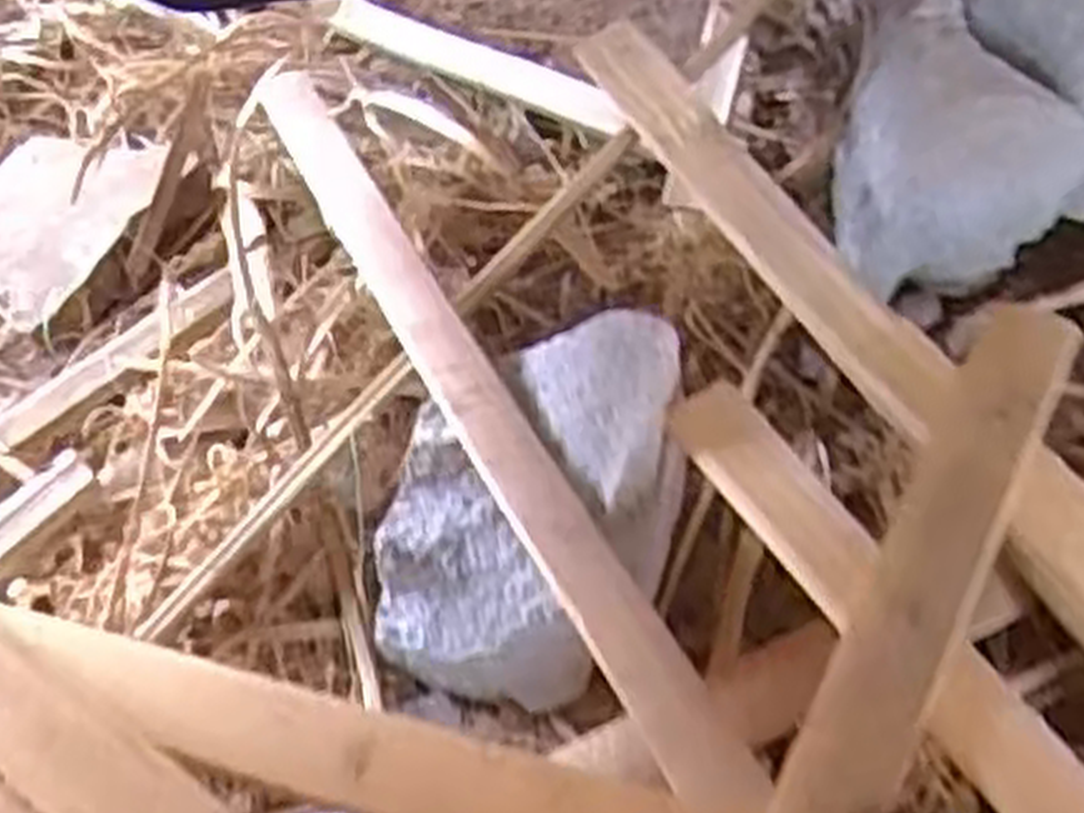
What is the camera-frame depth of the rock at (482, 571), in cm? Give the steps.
Edge pixels: (549, 336), (549, 713)
Real size across the view ≈ 10.7 cm
Size in pixels = 713 - 336 = 377 px
Focal length ≈ 1320 px
Distance from the camera = focal length * real size / size in pixels = 1320 * 10.7 / 377 = 37.5 cm
